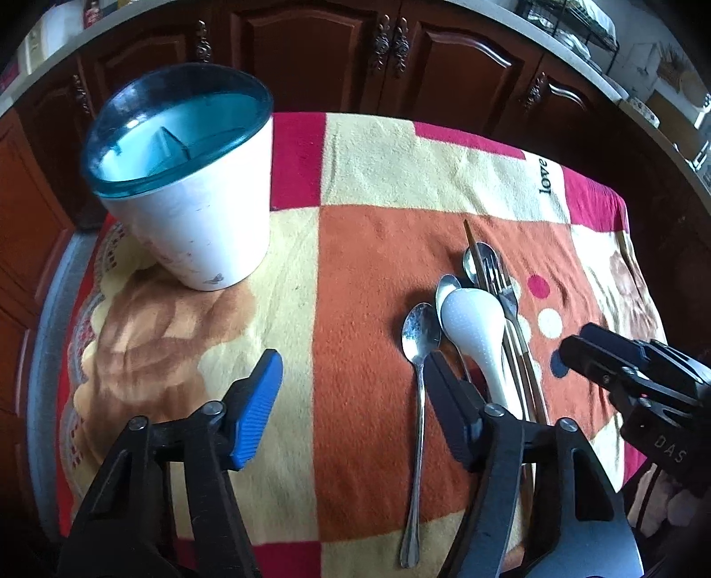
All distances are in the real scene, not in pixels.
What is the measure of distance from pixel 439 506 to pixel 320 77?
73.6cm

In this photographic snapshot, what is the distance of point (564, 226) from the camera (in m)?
0.284

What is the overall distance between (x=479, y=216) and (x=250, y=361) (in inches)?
10.08

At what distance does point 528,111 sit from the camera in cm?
54.2

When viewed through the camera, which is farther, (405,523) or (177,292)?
(177,292)

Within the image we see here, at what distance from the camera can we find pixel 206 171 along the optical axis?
100mm

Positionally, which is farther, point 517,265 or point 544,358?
point 517,265

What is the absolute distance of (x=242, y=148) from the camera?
108 millimetres

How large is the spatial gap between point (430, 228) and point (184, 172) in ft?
0.691

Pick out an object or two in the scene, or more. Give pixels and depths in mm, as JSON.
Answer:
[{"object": "fork", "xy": [500, 278], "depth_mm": 208}, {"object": "steel spoon", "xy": [420, 338], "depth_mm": 188}, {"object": "patchwork cloth", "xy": [378, 178], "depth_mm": 249}, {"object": "white utensil holder", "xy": [187, 209], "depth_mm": 110}, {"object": "white serving spoon", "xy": [476, 334], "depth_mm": 179}]

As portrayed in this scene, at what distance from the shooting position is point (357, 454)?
0.489 feet

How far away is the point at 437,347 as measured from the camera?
0.189 meters

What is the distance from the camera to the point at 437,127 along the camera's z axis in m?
0.256

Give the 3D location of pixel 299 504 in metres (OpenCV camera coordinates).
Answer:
(-0.032, 0.130, 0.127)

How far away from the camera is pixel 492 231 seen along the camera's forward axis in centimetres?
25.8

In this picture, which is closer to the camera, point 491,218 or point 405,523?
point 405,523

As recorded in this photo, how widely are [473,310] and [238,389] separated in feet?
0.543

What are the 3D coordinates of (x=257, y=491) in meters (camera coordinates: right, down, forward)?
(-0.058, 0.123, 0.127)
